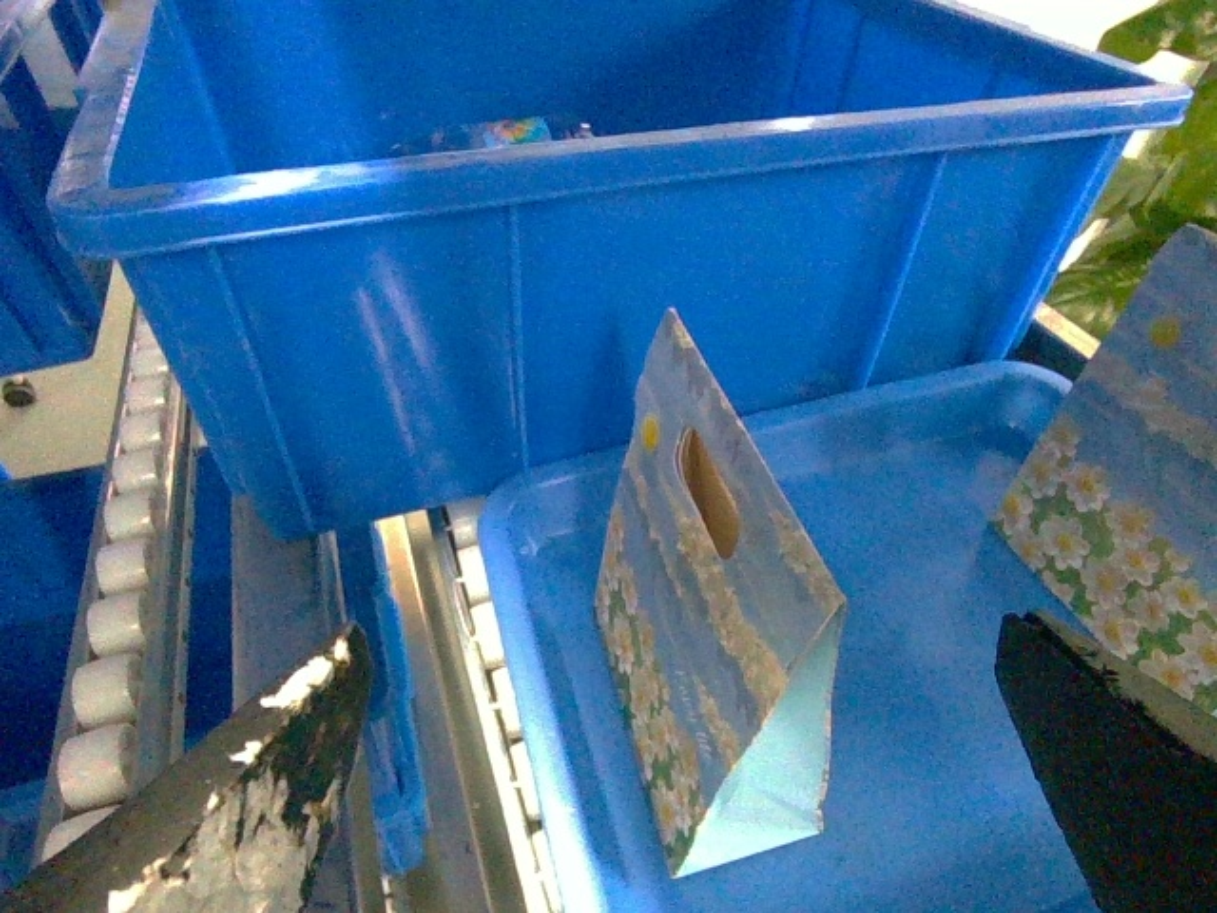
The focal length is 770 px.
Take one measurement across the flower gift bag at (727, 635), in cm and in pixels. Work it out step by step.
Physical span ≈ 17.3 cm
Opposite edges: (648, 354), (786, 843)
Span in pixels = √((786 - 648)² + (843 - 354)²) = 508 px
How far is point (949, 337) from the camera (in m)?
0.415
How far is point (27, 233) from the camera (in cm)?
44.6
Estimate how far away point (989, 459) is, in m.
0.417
